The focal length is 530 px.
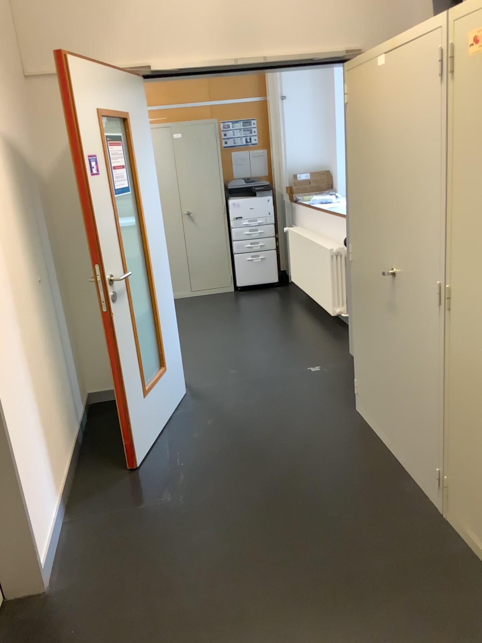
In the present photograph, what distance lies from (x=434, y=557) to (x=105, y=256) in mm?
1867

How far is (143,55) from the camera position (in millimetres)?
3109

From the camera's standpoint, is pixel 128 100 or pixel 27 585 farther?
pixel 128 100

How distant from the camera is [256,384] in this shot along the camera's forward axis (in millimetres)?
3680

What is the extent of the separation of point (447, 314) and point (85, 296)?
224 centimetres

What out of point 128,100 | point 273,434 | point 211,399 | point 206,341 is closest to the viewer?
point 128,100

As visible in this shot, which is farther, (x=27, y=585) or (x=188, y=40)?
(x=188, y=40)

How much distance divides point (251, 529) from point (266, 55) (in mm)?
2621

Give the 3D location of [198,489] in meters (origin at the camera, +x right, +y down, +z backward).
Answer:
(-0.20, 0.84, -2.56)

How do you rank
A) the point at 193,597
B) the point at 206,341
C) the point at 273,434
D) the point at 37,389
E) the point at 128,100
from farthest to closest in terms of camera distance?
1. the point at 206,341
2. the point at 273,434
3. the point at 128,100
4. the point at 37,389
5. the point at 193,597

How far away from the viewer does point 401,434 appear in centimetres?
256

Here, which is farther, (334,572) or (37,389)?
(37,389)

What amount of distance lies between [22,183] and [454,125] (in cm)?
189

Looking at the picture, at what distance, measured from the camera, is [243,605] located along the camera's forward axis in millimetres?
1883

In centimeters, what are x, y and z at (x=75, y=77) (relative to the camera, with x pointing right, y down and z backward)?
(-71, -102, -230)

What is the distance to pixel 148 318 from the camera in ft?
9.78

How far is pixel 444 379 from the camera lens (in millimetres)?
2051

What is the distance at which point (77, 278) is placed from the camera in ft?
10.8

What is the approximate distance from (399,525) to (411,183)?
4.54ft

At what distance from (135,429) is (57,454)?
418 mm

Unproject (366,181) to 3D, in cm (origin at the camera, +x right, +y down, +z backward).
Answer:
(61, -65, -258)

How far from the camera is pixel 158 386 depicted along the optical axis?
3123 millimetres

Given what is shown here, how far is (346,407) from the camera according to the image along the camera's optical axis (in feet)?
10.6
